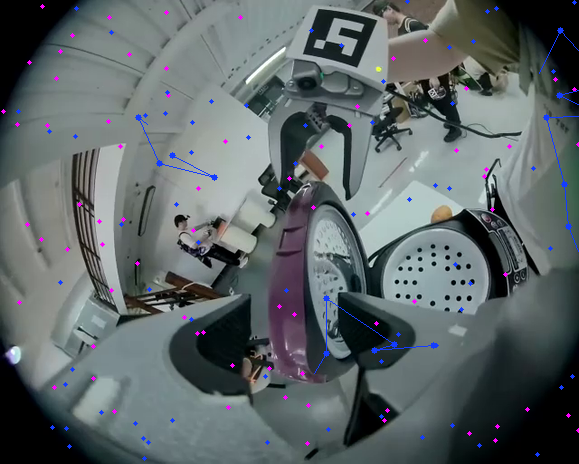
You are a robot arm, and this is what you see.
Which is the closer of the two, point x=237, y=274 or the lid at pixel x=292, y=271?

The lid at pixel x=292, y=271

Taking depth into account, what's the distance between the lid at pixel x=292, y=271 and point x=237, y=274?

3.15 meters

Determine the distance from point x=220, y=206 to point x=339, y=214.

2.88 meters

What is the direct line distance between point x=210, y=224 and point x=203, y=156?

1.40 meters

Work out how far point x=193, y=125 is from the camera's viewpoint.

1.74 meters

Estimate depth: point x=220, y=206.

2.62 meters

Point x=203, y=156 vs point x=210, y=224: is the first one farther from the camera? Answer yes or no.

No

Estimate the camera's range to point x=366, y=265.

0.29 meters

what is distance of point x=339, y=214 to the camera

0.25 meters

